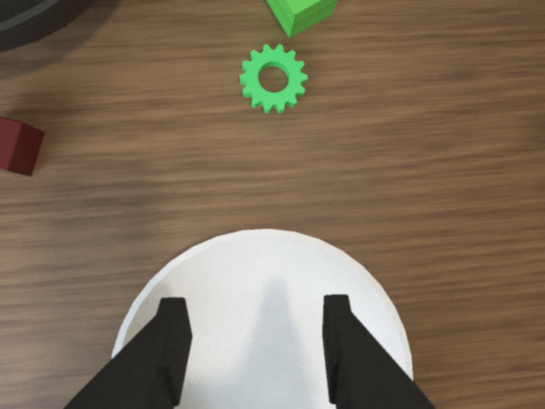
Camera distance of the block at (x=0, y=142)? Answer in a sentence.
The estimated depth of the block at (x=0, y=142) from the camera is 202 mm.

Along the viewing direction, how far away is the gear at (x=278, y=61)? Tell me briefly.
The gear at (x=278, y=61) sits 228 mm from the camera.

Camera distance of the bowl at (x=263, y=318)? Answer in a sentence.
The bowl at (x=263, y=318) has a depth from the camera of 225 mm.

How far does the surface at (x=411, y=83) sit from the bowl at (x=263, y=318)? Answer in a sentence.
A string stretched from the bowl at (x=263, y=318) to the surface at (x=411, y=83) would measure 148 mm.

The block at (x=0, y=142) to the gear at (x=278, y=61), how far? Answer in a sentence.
The vector from the block at (x=0, y=142) to the gear at (x=278, y=61) has a length of 137 mm.

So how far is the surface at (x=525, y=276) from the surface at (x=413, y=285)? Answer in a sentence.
The Euclidean distance from the surface at (x=525, y=276) to the surface at (x=413, y=285) measures 62 mm.

